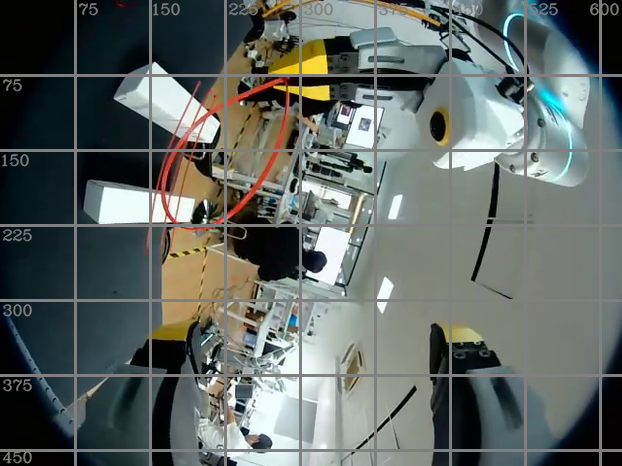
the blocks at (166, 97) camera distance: 0.8 feet
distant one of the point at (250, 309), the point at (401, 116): The point at (250, 309)
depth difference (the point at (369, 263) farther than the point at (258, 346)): 8.2 feet
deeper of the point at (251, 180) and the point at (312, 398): The point at (312, 398)
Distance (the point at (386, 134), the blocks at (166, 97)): 15.7 feet
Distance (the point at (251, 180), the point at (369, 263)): 13.8 feet
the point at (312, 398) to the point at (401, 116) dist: 24.9 feet
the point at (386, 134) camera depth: 13.3 feet
